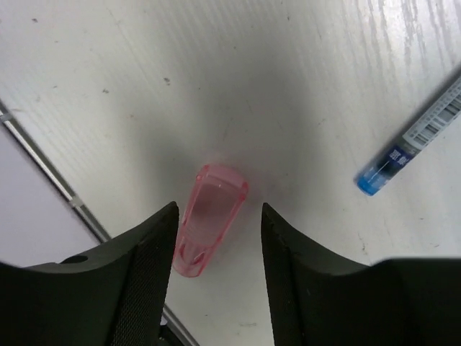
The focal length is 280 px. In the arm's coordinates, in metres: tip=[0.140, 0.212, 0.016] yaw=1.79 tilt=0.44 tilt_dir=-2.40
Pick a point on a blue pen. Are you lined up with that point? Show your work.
Blue pen: at (441, 114)
Going straight down, the gripper lands at: (219, 206)
Offset right in the image ≈ 0.086 m
Offset up in the image ≈ 0.058 m
Image right, in the arm's axes = (cos(yaw), sin(yaw)) = (cos(1.79), sin(1.79)) = (-0.217, 0.976)
Image up, in the arm's axes = (-sin(yaw), cos(yaw)) = (-0.976, -0.217)
Move = offset right × image right + offset up × image up = 0.086 × (-0.217, 0.976) + 0.058 × (-0.976, -0.217) = (-0.075, 0.071) m
Target = tip + move = (0.140, 0.212) + (-0.075, 0.071) = (0.065, 0.283) m
Length of the move = √((-0.075)² + 0.071²) = 0.103 m
Lined up (within 0.02 m)? 0.103 ≥ 0.02, so no
